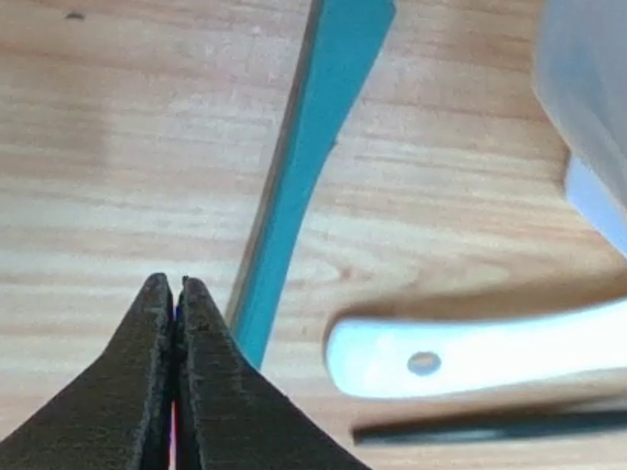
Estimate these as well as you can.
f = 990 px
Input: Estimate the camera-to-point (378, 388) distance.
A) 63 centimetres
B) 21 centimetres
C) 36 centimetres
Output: B
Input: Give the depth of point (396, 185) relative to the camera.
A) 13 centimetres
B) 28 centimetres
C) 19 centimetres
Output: C
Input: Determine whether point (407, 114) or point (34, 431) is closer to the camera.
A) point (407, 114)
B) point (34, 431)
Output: B
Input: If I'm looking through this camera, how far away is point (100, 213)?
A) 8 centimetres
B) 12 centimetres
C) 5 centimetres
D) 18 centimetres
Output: D
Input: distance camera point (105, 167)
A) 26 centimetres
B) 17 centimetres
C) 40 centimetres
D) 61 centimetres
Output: B
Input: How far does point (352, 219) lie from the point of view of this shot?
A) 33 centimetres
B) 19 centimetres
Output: B
